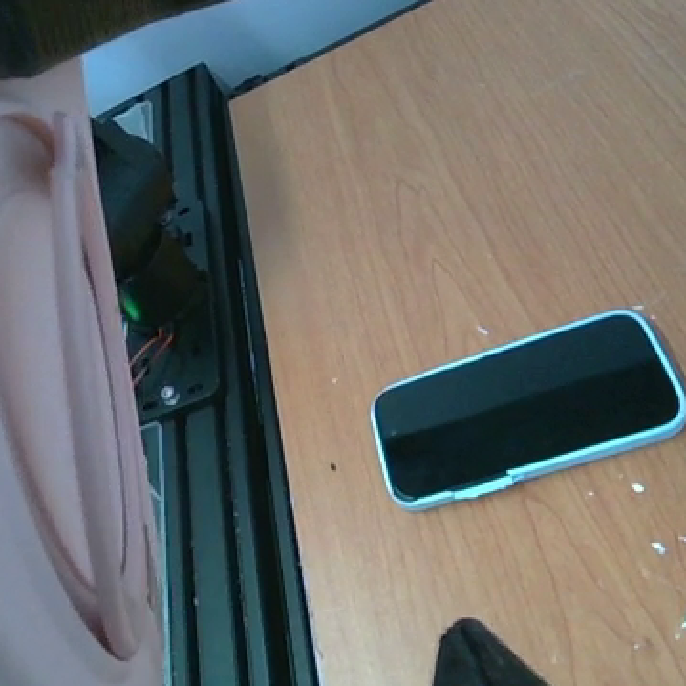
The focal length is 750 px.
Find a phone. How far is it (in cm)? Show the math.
Position in the image: (579, 392)
Edge pixels: (379, 454), (671, 365)
Apparent size = √((671 - 379)² + (454 - 365)²) = 305 px
Physical size ≈ 15.3 cm
Distance from the camera = focal length · physical size / apparent size = 750 · 15.3 / 305 = 37.6 cm
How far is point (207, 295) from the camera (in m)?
0.539
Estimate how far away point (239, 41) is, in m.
0.725
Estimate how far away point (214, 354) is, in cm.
50.7
